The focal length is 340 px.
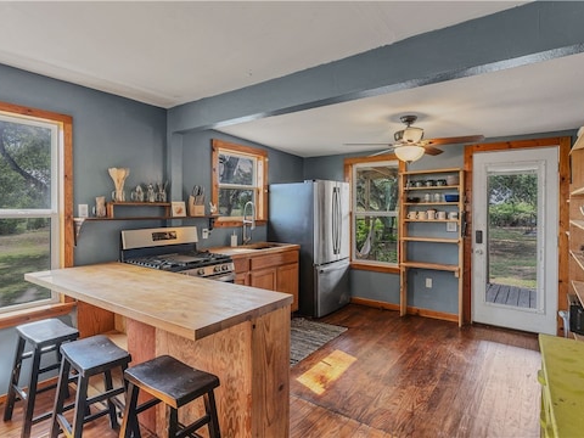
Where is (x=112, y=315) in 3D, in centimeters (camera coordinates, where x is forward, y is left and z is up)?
(294, 154, -83)

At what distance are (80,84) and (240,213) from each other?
2.22 metres

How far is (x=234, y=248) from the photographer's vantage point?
411 cm

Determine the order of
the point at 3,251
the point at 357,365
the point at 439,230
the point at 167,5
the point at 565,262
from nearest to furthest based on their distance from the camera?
1. the point at 167,5
2. the point at 3,251
3. the point at 357,365
4. the point at 565,262
5. the point at 439,230

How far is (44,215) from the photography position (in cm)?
274

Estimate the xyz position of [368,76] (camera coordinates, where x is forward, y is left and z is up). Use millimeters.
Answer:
(2109, -479, 897)

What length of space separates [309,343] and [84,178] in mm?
2624

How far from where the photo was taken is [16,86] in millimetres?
2532

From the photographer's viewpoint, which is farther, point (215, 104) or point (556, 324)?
point (556, 324)

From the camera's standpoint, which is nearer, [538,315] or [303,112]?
[303,112]

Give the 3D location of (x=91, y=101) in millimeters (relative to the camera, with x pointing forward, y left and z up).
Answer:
(2934, 1706, 1003)

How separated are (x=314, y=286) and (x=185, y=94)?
2697mm

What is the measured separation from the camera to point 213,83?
8.91 feet

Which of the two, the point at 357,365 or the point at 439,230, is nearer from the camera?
the point at 357,365

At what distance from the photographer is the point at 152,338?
209cm

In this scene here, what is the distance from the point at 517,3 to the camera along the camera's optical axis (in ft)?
5.18

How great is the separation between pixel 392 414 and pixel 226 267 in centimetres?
180

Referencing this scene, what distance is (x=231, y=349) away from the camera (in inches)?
67.7

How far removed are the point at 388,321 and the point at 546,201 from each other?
7.57ft

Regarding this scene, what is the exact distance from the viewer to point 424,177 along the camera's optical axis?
4.52 meters

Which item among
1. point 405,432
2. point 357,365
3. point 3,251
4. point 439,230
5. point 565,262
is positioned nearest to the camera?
point 405,432

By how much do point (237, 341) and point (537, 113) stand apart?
3286 mm

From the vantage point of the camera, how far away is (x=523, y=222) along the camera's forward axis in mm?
3964
